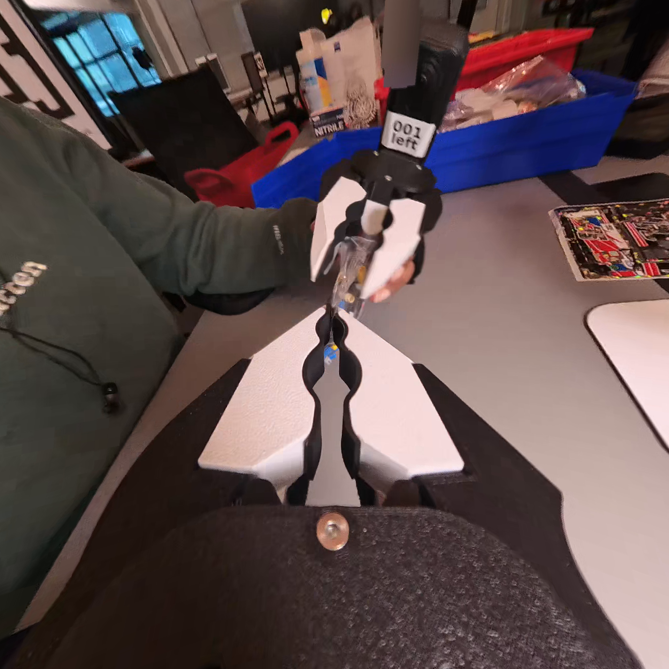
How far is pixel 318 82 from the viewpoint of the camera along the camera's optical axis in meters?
0.93

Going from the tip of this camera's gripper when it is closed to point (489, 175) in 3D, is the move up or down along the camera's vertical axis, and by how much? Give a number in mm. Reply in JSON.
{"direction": "up", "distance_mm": 265}

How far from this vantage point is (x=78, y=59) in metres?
4.98

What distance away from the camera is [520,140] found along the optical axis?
1.461 feet

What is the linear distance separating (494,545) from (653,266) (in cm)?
41.3

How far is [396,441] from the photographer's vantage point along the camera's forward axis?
0.07 m

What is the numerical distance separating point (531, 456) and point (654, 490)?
6.5cm

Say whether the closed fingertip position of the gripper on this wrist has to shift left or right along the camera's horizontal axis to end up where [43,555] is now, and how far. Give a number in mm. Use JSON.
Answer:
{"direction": "left", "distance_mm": 250}

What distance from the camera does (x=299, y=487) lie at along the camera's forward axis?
22.9 centimetres

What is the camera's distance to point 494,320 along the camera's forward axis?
29.9cm

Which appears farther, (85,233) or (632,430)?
(85,233)

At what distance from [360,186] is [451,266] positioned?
21.3 cm

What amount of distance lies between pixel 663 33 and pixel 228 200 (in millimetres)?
3678

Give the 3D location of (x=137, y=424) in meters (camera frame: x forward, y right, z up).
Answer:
(0.320, -0.225, -0.103)

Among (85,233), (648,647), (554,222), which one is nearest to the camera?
(648,647)

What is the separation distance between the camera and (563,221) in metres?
0.38

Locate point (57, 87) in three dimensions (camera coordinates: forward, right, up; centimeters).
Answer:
(55.3, -54.5, 48.7)

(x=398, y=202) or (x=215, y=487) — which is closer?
(x=215, y=487)

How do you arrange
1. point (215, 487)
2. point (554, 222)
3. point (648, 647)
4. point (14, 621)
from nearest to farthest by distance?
point (215, 487) < point (648, 647) < point (14, 621) < point (554, 222)

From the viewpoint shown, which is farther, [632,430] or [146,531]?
[632,430]

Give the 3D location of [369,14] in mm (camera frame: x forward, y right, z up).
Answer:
(3731, 461, 4259)

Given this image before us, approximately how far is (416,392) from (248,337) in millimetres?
327

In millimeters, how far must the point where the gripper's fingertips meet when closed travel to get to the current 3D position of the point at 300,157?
559

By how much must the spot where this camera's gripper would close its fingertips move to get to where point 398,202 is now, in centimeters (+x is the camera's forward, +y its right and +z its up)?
(5.9, 4.9, 8.5)

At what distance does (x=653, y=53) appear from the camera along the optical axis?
7.730ft

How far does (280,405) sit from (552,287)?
1.158 ft

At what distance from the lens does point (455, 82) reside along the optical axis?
0.19m
